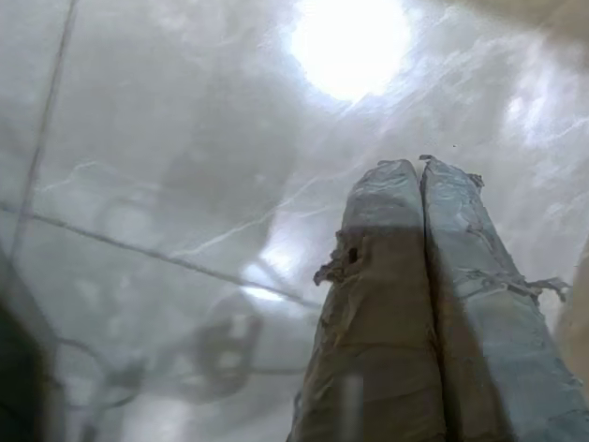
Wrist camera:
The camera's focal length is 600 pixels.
From where the camera stands, is the surface at 569,201 or the surface at 77,403 closer?
the surface at 569,201
What distance is there between the surface at 77,403 and the surface at 569,201? Report lengths in cm.
approx 59.1 centimetres
40 centimetres: is the surface at 530,223 farther than that from the camera? (yes/no)
Yes
Work out how far the surface at 527,234 is from the surface at 379,29. Report lengths in cm.
That's roughly 26.4 centimetres.
Let me know the depth of the surface at 527,234. Report lengths in cm.
It's roughly 61.7 centimetres from the lens.
depth from camera for the surface at 64,243
Report lengths in cm.
Looks like 68.2 centimetres.
